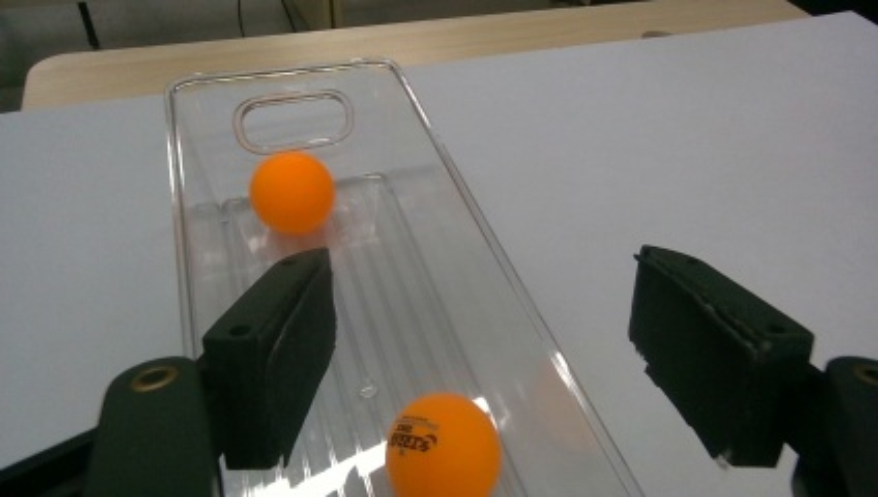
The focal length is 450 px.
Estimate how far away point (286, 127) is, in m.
0.282
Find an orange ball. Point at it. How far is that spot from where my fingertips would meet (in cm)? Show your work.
Where the fingertips would meet: at (477, 278), depth: about 11.4 cm
Orange ball: at (290, 183), depth: about 20.2 cm
Ahead = object depth - fingertip depth = 20.2 - 11.4 = 8.8 cm
Right of the fingertips: about -7.7 cm
Down from the fingertips: about -3.7 cm
Straight-line distance = sqrt(ahead^2 + right^2 + down^2) = sqrt(8.8^2 + (-7.7)^2 + (-3.7)^2) = 12.3 cm
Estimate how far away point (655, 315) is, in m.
0.087
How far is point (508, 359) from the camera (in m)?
0.209
